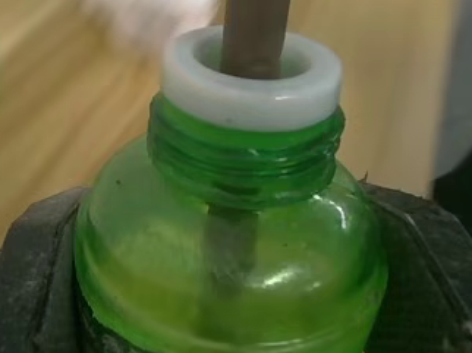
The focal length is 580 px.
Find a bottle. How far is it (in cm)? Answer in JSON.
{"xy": [233, 273], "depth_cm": 6.8}
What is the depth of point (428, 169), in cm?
32.6
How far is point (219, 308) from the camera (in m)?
0.07
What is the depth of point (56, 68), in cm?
32.0
